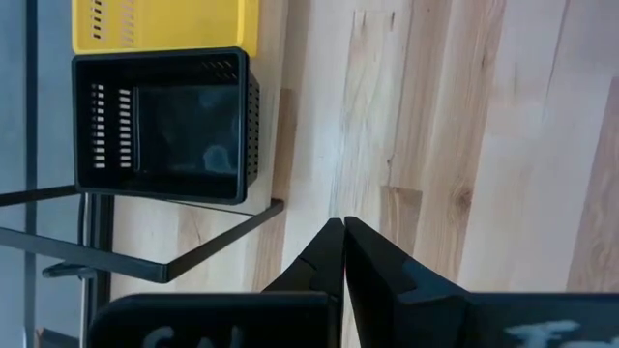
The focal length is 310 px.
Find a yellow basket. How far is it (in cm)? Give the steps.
Pixel: (119, 25)
Edge pixels: (73, 28), (257, 28)
Size in pixels = 257 - 73 = 184 px
Real size ≈ 15.1 cm
Depth = focal length * real size / size in pixels = 310 * 15.1 / 184 = 25.4 cm
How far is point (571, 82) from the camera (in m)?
0.261
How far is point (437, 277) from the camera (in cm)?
6.4
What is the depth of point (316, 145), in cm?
32.0
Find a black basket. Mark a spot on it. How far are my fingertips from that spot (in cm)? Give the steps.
Where the fingertips would meet: pixel (341, 231), depth ≈ 11.0 cm
Black basket: pixel (166, 106), depth ≈ 30.8 cm
Forward = object depth - fingertip depth = 30.8 - 11.0 = 19.8 cm
Right of the fingertips ≈ -15.4 cm
Down from the fingertips ≈ -8.9 cm
Total distance = sqrt(forward^2 + right^2 + down^2) = sqrt(19.8^2 + (-15.4)^2 + (-8.9)^2) = 26.6 cm
